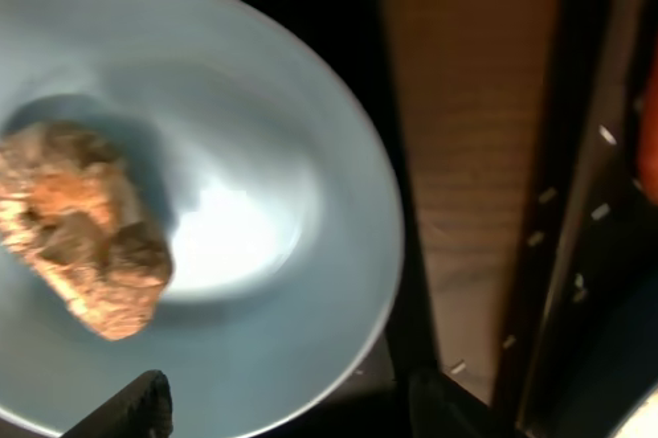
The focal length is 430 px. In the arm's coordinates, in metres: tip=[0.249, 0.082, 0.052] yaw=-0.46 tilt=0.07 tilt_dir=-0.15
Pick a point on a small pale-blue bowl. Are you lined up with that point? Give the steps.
Small pale-blue bowl: pixel (262, 199)
Spot straight below the gripper: (278, 277)
Error right in the picture ~ -0.005 m
Error up in the picture ~ 0.026 m
Picture right, in the arm's axes = (cos(yaw), sin(yaw)) = (cos(-0.46), sin(-0.46)) = (0.896, -0.444)
Picture up, in the arm's axes = (-sin(yaw), cos(yaw)) = (0.444, 0.896)
Move = error right * picture right + error up * picture up = -0.005 * (0.896, -0.444) + 0.026 * (0.444, 0.896) = (0.007, 0.026) m
Target = tip + move = (0.249, 0.082) + (0.007, 0.026) = (0.256, 0.108) m
Length of the move = sqrt(0.007**2 + 0.026**2) = 0.027 m
Lined up (within 0.02 m)? 0.027 >= 0.02, so no
